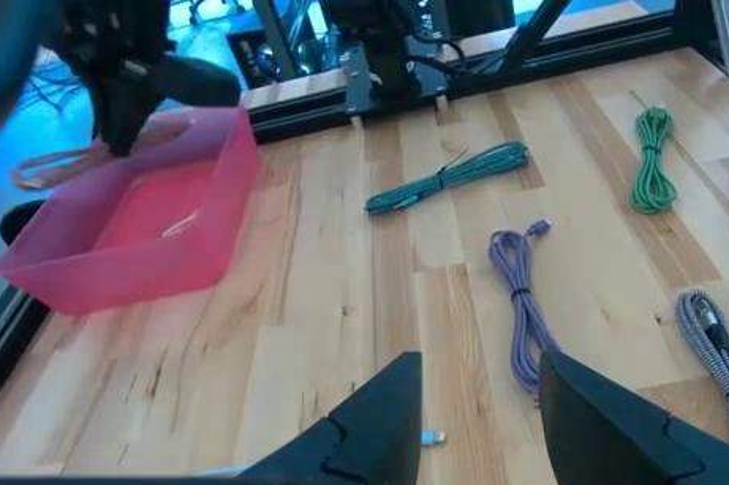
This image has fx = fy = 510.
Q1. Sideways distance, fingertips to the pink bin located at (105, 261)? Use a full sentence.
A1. The side-to-side move that centers the gripper on the pink bin located at (105, 261) is 29.4 centimeters left.

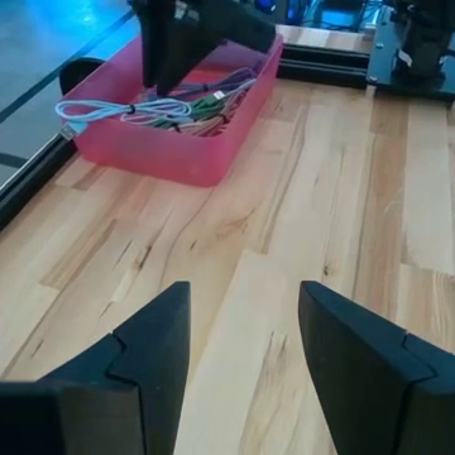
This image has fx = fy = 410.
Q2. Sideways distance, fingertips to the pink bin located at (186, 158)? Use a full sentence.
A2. The side-to-side move that centers the gripper on the pink bin located at (186, 158) is 3.5 centimeters left.

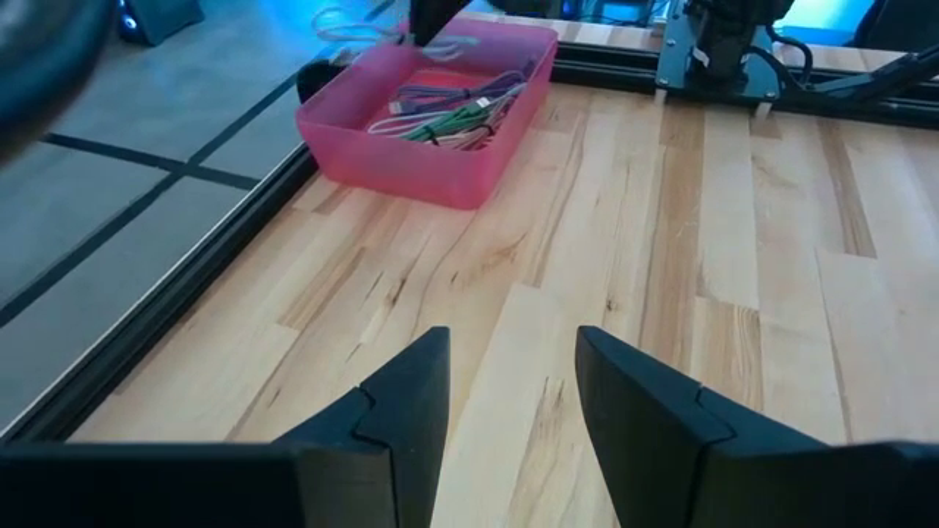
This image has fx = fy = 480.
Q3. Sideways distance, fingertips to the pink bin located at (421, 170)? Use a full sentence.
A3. The side-to-side move that centers the gripper on the pink bin located at (421, 170) is 5.5 centimeters left.

